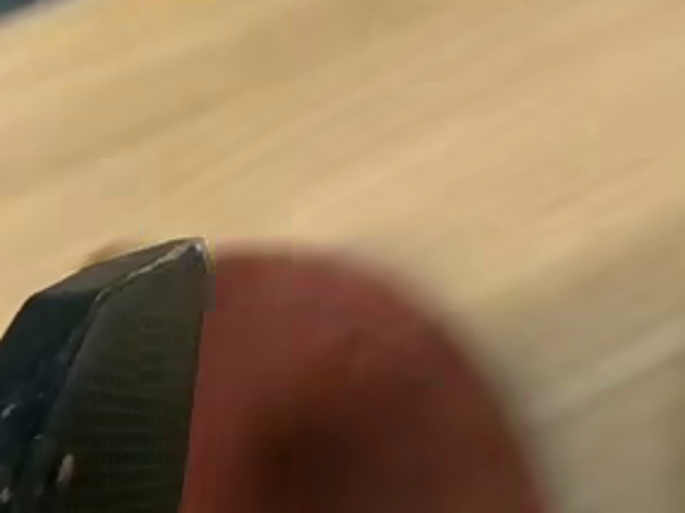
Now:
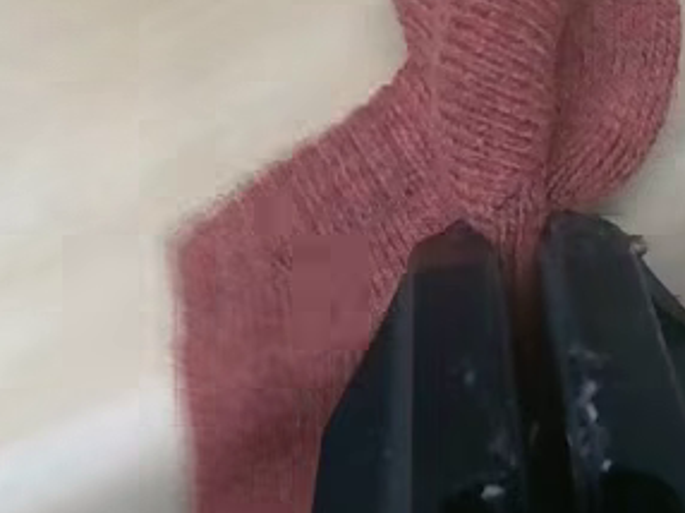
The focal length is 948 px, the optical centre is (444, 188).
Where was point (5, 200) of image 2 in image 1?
hidden
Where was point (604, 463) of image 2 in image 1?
on the gripper
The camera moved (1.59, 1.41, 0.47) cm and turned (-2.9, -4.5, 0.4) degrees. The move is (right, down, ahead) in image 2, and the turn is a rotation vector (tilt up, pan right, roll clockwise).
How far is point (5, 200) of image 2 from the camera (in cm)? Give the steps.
Match in image 1: hidden, so can't triangulate
Estimated depth ≈ 12.7 cm
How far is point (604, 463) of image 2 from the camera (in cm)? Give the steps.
Match in image 1: it moves with the camera, so can't triangulate
Estimated depth ≈ 6.4 cm
